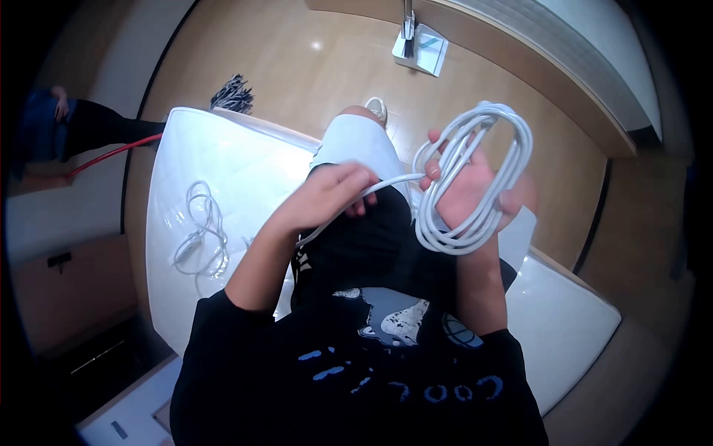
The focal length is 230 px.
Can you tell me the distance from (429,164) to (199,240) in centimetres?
68.6

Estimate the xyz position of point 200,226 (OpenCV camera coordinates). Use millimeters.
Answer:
(-459, 25, 569)

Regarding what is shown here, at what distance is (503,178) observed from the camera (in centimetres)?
22.0

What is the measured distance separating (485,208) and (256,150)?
0.524m

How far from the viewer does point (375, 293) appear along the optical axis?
0.314 metres

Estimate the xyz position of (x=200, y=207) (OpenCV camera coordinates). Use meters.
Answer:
(-0.461, -0.034, 0.572)

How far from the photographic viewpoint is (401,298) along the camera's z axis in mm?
315

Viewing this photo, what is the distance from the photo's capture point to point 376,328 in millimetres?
287

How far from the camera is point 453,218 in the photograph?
10.94 inches

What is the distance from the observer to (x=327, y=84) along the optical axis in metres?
0.943

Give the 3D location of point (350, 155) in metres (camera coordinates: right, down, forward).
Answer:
(-0.007, -0.111, 0.389)

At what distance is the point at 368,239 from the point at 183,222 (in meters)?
0.621

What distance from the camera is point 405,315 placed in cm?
30.6

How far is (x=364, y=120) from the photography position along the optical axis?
414mm

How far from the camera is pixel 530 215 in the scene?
0.352 m

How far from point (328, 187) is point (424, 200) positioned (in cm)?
11.2
